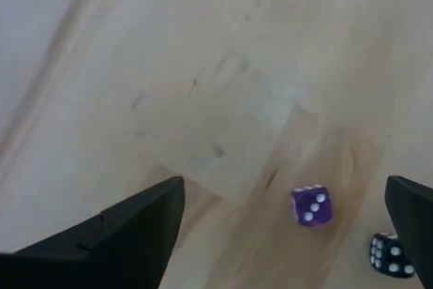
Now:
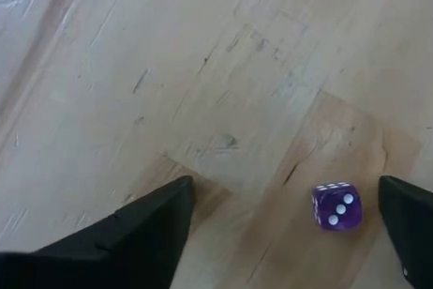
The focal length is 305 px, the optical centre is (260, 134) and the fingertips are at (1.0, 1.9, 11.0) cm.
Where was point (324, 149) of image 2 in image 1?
[300, 156]
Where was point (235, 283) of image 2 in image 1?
[224, 278]
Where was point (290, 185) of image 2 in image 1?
[271, 188]
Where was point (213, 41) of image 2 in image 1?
[201, 65]
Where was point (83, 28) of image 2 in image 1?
[86, 55]
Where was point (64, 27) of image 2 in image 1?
[69, 54]
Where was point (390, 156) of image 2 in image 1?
[357, 161]
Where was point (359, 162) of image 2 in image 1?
[330, 167]
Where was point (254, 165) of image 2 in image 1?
[239, 172]
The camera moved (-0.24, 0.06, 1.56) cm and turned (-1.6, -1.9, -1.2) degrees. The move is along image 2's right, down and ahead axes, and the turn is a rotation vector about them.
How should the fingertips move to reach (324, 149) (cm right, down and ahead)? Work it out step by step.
In image 1: (300, 156)
Lens distortion: small
Corrected for the turn = (300, 156) rotated by (1.6, 1.9, 1.2) degrees = (310, 148)
Parallax in x = 310 - 324 = -14 px
Pixels from centre = 310 - 260 = 50 px
Depth = (focal length * move right - pixels from centre * move ahead) / parallax = (305 * (-0.24) - 50 * 1.56) / (-14) = (-73.2 - 78) / (-14) = -151.2 / (-14) = 10.8 cm
Right of the camera = (x - centre x) * depth / focal length = (324 - 260) * 10.8 / 305 = 2.3 cm
Down from the camera = (y - centre y) * depth / focal length = (149 - 134) * 10.8 / 305 = 0.5 cm
From the fingertips = (right, down, depth) - fingertips = (2.3, 0.5, 10.8) - (1.0, 1.9, 11.0) = (1.3, -1.4, -0.2) cm
If I closed now, would that point be between the fingertips? maybe
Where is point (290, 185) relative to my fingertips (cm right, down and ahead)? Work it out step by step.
In image 1: (271, 188)
Lens distortion: small
Corrected for the turn = (271, 188) rotated by (1.6, 1.9, 1.2) degrees = (280, 180)
Parallax in x = 280 - 290 = -10 px
Pixels from centre = 280 - 260 = 20 px
Depth = (focal length * move right - pixels from centre * move ahead) / parallax = (305 * (-0.24) - 20 * 1.56) / (-10) = (-73.2 - 31.2) / (-10) = -104.4 / (-10) = 10.4 cm
Right of the camera = (x - centre x) * depth / focal length = (290 - 260) * 10.4 / 305 = 1.0 cm
Down from the camera = (y - centre y) * depth / focal length = (185 - 134) * 10.4 / 305 = 1.7 cm
From the fingertips = (right, down, depth) - fingertips = (1.0, 1.7, 10.4) - (1.0, 1.9, 11.0) = (0.0, -0.2, -0.6) cm
If I closed now, would that point be between the fingertips? yes
